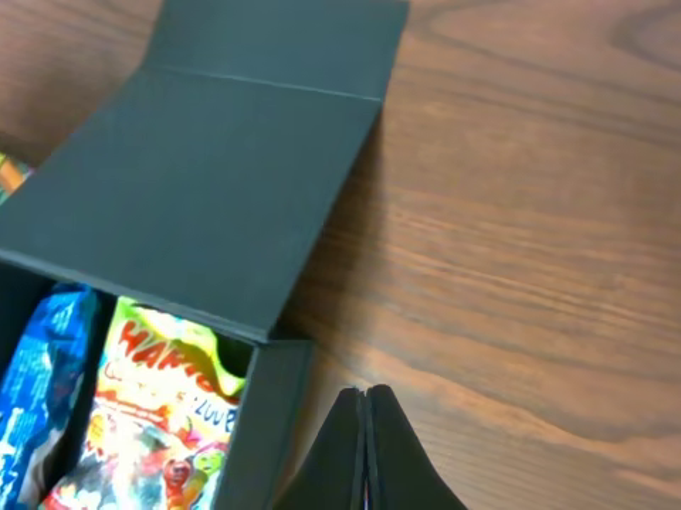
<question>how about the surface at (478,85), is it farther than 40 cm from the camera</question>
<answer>nope</answer>
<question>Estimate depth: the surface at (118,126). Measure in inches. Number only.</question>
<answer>13</answer>
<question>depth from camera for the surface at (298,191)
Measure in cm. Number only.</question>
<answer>28</answer>
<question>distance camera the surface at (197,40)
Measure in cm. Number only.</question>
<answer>36</answer>
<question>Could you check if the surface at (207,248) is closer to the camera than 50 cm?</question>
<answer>yep</answer>
